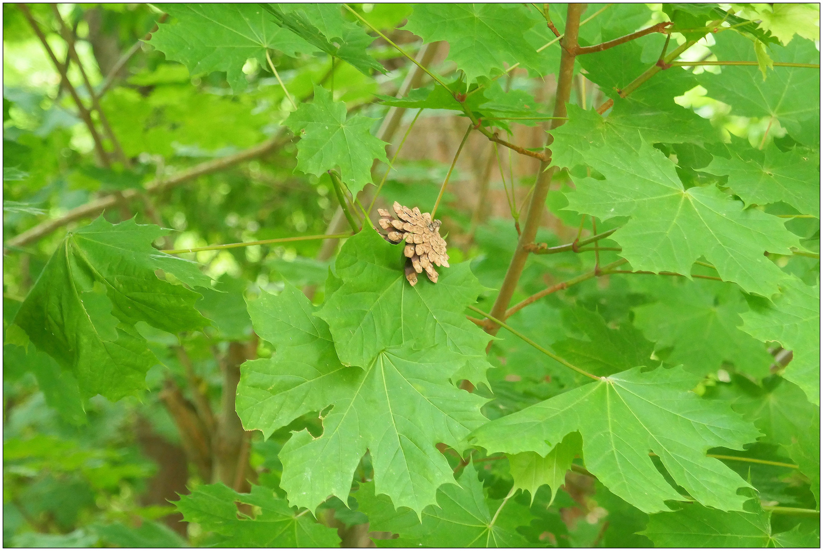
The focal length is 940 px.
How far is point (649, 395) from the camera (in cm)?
47.4
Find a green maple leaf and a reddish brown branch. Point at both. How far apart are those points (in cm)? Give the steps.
Green maple leaf: pixel (636, 434), depth: about 46.0 cm
Reddish brown branch: pixel (622, 39), depth: about 49.7 cm
Gap across the image: about 20.3 cm
Depth gap = 49.7 - 46.0 = 3.7 cm
Total distance = sqrt(gap across the image^2 + depth gap^2) = sqrt(20.3^2 + 3.7^2) = 20.6 cm
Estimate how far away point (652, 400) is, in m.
0.473
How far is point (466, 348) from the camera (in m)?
0.467
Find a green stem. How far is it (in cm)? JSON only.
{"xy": [255, 243], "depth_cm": 49.8}
